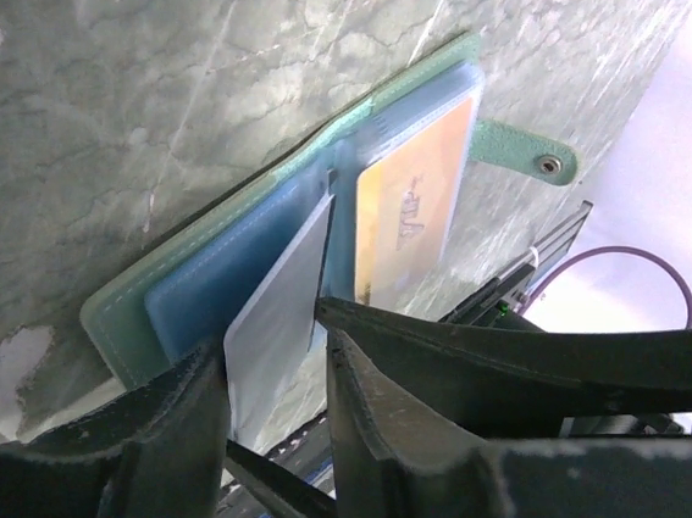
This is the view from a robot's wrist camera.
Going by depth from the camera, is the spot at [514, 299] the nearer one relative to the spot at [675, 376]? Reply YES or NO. NO
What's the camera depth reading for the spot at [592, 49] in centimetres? 32.0 cm
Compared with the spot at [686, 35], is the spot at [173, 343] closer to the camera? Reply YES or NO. YES
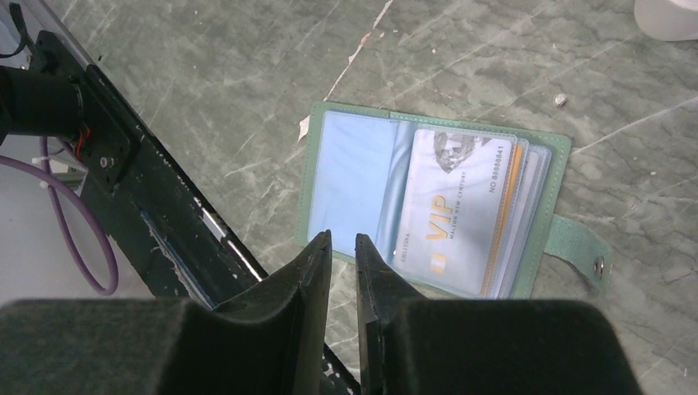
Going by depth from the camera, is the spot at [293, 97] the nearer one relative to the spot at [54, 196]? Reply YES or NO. YES
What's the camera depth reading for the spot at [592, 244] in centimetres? 18.4 cm
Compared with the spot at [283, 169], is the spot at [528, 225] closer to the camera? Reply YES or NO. YES
